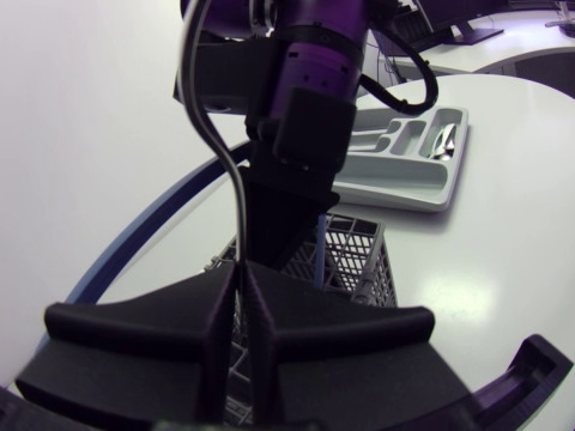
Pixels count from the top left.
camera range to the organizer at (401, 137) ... 44.1 cm
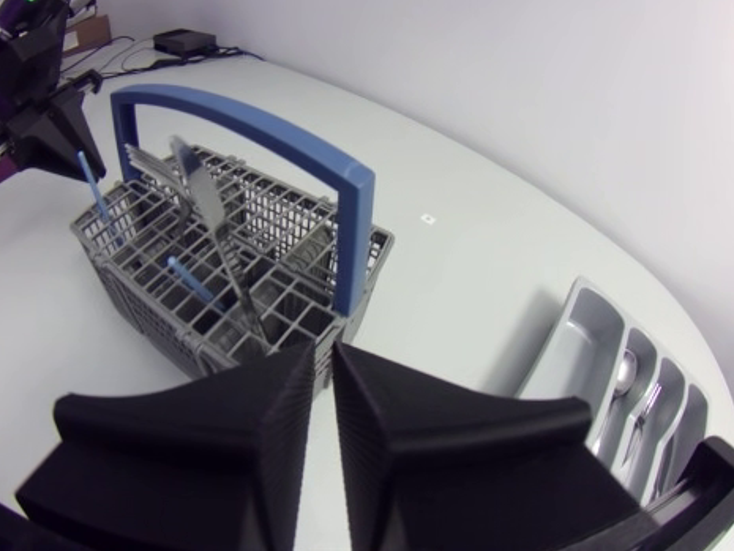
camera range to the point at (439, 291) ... 39.9 cm
